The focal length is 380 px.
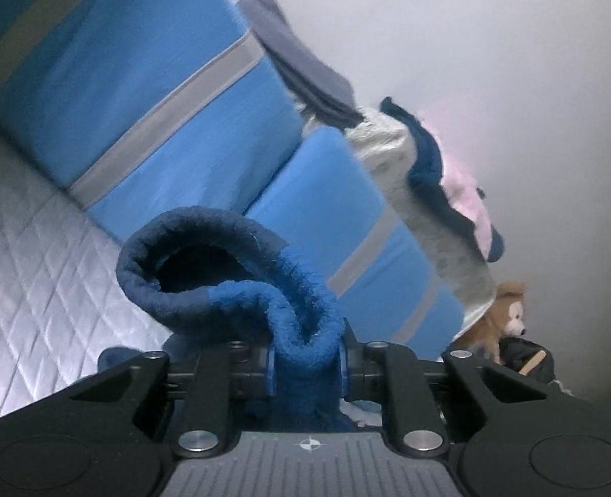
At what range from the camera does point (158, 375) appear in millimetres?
85

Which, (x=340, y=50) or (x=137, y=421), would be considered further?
(x=340, y=50)

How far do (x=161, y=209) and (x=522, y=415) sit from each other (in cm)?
45.7

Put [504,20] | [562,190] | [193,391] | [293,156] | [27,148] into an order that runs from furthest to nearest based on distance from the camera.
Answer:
[562,190] > [504,20] > [293,156] > [27,148] > [193,391]

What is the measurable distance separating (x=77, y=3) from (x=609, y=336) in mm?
2453

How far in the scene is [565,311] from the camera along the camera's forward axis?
132.5 cm

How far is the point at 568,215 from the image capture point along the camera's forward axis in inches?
42.33

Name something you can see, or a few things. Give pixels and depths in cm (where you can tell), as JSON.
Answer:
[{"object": "plush toy", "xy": [505, 309], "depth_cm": 106.1}, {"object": "blue fleece garment", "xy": [229, 268]}]

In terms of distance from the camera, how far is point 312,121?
0.626 metres

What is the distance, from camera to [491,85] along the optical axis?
32.67 inches

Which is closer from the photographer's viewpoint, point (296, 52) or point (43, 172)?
point (43, 172)

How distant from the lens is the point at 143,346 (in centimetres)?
38.7

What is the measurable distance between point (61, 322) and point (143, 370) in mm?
305

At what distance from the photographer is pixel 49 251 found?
13.69 inches

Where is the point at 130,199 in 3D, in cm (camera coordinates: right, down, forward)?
(-21.8, -6.0, 43.1)

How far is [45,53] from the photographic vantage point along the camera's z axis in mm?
301

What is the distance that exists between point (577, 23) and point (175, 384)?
125.7cm

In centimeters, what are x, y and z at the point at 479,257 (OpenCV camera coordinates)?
(44.0, 2.5, 88.5)
